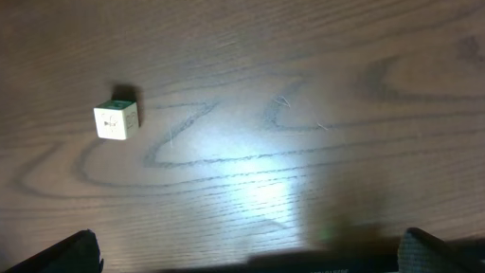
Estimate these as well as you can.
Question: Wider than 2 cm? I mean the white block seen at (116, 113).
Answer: yes

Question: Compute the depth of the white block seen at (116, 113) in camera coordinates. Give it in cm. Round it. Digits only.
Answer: 29

